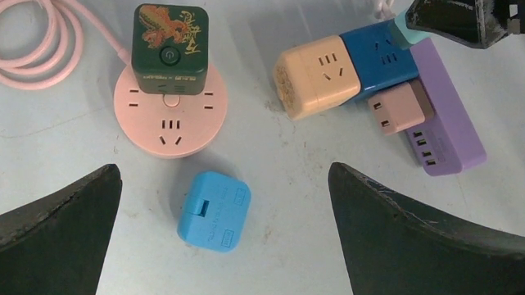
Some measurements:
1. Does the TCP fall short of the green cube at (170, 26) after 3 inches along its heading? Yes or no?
Yes.
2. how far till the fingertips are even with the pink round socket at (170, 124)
4.7 inches.
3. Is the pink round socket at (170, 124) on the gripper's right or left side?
Left.
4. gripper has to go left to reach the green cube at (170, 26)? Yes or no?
Yes.
